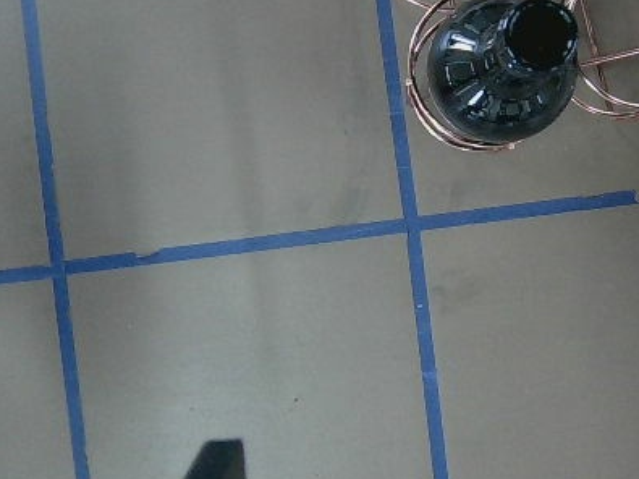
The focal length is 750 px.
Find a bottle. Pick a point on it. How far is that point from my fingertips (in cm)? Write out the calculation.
Where the fingertips would meet: pixel (469, 453), depth ~ 16.0 cm
Bottle: pixel (500, 59), depth ~ 27.2 cm
Ahead = object depth - fingertip depth = 27.2 - 16.0 = 11.2 cm
Right of the fingertips ~ 1.9 cm
Down from the fingertips ~ -10.1 cm
Straight-line distance = sqrt(ahead**2 + right**2 + down**2) = sqrt(11.2**2 + 1.9**2 + (-10.1)**2) = 15.2 cm
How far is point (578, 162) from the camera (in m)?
0.513
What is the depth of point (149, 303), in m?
0.515
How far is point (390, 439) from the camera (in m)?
0.514
